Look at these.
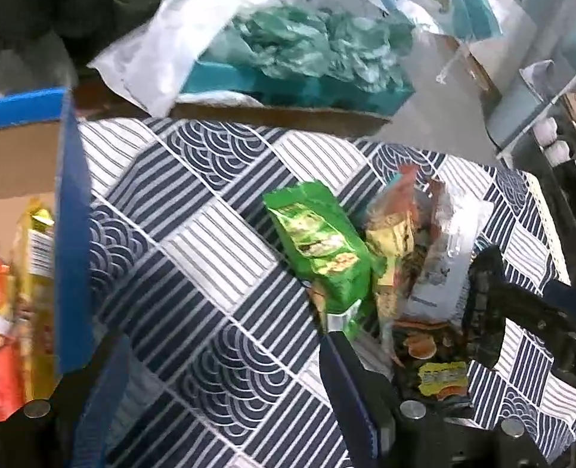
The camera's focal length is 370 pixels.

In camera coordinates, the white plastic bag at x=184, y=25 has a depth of 36.9 cm.
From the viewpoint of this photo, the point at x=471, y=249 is 29.5 cm away.
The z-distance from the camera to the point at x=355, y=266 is 26.5 cm.
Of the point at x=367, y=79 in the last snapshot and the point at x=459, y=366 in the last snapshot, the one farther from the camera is the point at x=367, y=79 in the last snapshot.
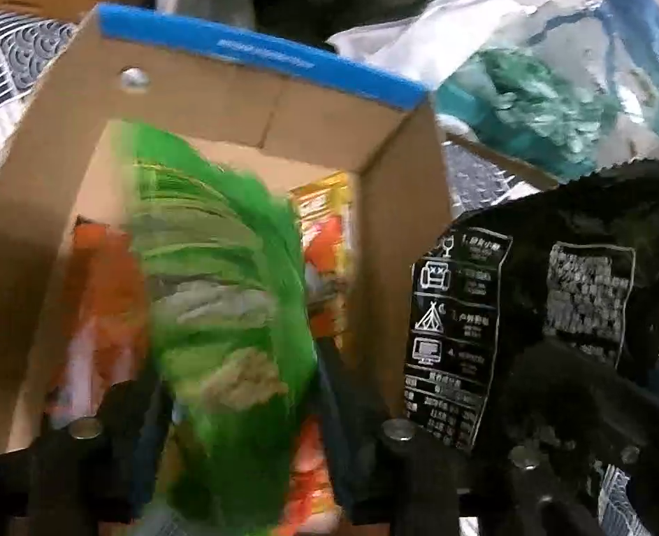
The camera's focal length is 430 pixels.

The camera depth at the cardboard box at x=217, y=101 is 27.5 cm.
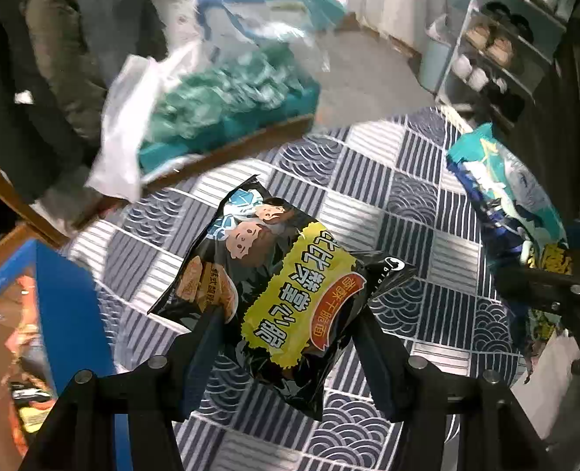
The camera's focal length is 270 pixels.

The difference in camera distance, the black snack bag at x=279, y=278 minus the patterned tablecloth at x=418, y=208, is -20.9 cm.
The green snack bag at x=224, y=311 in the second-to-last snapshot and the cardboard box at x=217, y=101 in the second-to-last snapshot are 23.0 cm apart.
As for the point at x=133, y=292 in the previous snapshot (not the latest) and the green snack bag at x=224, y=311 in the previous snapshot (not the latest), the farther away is the point at x=133, y=292 in the previous snapshot (not the latest).
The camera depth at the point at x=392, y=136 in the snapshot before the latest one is 30.3 cm.
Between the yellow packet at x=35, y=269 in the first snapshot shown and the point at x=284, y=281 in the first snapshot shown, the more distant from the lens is the point at x=284, y=281 in the first snapshot shown.
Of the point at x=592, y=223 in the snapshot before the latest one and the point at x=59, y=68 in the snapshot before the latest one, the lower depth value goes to the point at x=592, y=223 in the snapshot before the latest one.
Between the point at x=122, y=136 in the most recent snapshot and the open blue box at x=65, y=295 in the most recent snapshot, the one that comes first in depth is the open blue box at x=65, y=295 in the most recent snapshot.
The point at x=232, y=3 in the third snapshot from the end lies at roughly 39.0 cm from the camera.
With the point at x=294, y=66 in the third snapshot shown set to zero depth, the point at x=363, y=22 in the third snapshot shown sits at 94.2 cm.
